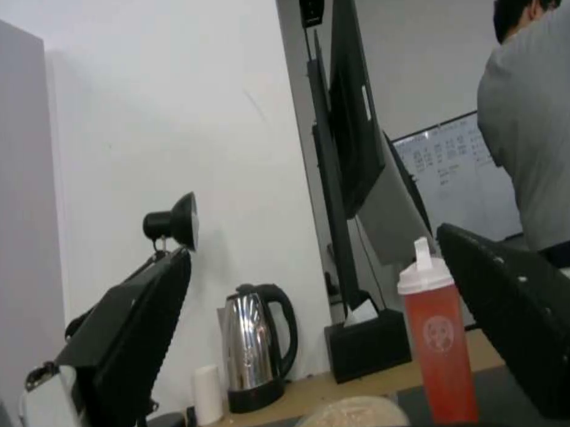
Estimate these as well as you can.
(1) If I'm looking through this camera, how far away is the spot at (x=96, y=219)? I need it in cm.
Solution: Approx. 100.6 cm.
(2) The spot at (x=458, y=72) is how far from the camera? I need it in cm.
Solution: Approx. 295.2 cm.
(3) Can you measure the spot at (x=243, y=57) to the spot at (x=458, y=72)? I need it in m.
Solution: Approx. 2.768 m.
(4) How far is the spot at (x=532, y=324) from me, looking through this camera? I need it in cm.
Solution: Approx. 7.4 cm.
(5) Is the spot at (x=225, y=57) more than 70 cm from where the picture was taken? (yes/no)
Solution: Yes.
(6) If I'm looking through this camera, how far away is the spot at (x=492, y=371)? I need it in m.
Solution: Approx. 0.585 m.
